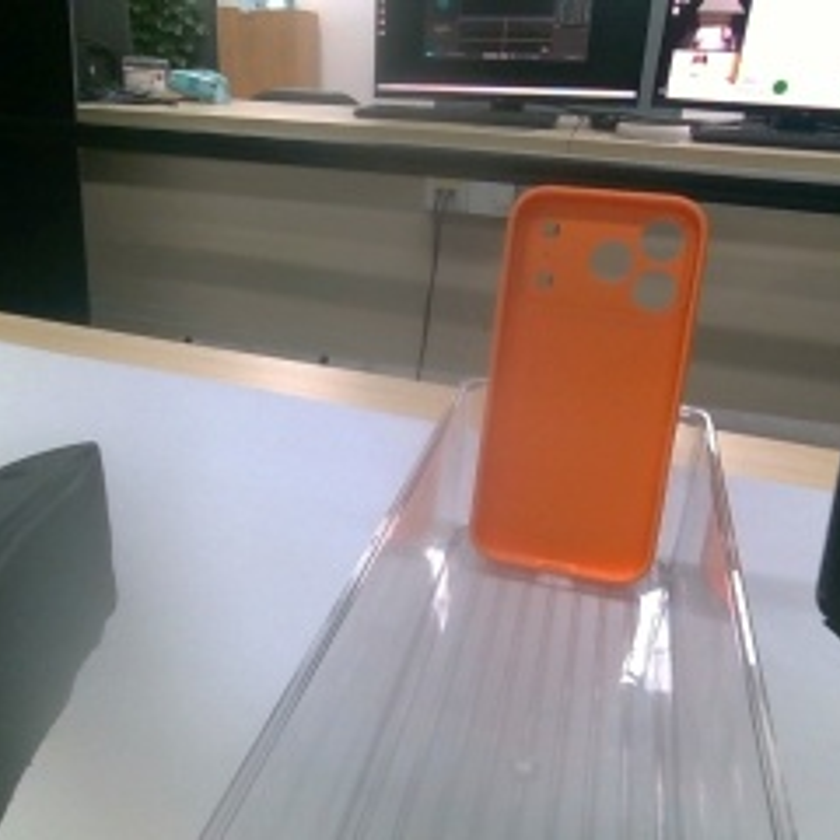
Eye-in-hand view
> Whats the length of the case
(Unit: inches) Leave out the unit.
6.0
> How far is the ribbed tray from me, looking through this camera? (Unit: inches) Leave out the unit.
9.8
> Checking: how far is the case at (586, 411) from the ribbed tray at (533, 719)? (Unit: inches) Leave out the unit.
4.8
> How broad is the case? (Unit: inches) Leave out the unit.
3.0
